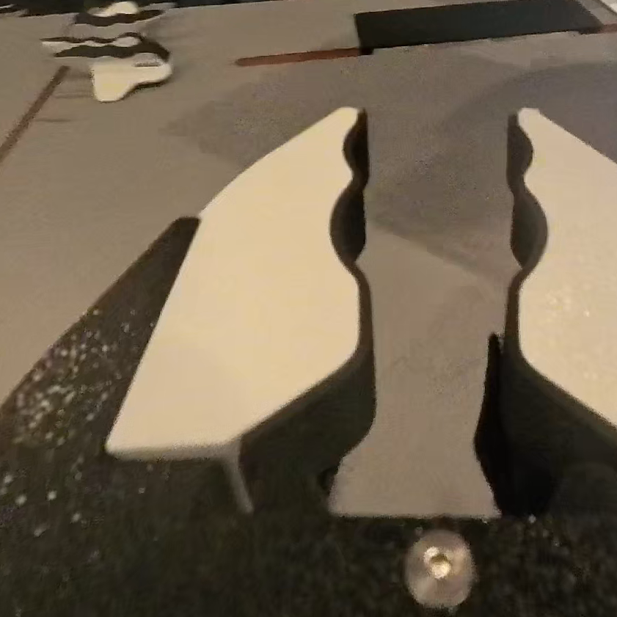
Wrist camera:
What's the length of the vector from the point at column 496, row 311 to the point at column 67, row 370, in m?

0.250m

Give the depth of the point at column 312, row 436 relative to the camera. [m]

0.077m

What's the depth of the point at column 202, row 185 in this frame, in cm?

41.0cm

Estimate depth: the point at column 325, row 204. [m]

0.098m

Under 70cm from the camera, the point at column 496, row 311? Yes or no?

yes

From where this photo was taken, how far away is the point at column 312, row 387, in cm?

7.4cm

